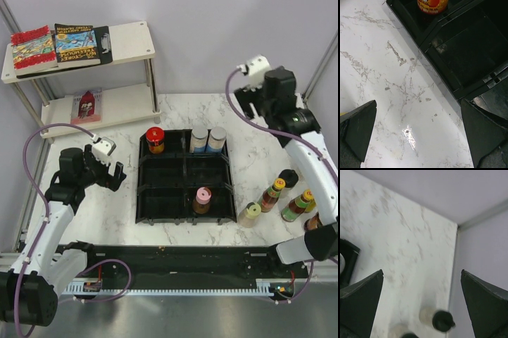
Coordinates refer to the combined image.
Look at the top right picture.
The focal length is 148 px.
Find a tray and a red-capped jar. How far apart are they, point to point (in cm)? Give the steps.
Tray: pixel (463, 58), depth ≈ 30.5 cm
Red-capped jar: pixel (432, 2), depth ≈ 24.0 cm
Offset across the image ≈ 10.6 cm
Depth offset = 30.5 − 24.0 = 6.5 cm
Straight-line distance = √(offset across the image² + depth offset²) = √(10.6² + 6.5²) = 12.4 cm
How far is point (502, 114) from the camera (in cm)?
28.5
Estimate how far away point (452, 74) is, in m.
0.26
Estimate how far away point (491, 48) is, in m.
0.31
